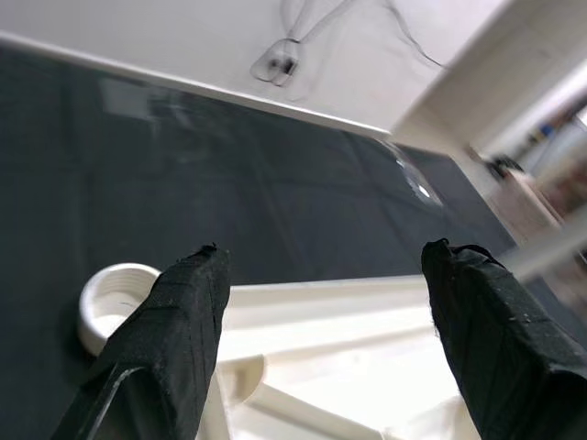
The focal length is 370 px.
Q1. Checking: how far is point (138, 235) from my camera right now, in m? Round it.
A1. It's about 0.30 m away.

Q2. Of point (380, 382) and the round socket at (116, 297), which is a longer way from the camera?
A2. Point (380, 382) lies farther out.

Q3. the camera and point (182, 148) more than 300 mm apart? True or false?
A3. true

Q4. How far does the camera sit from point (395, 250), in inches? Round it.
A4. Estimated at 19 in.

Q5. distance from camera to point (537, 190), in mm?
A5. It's about 1019 mm away.

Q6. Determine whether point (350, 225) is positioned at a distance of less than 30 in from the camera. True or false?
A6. true

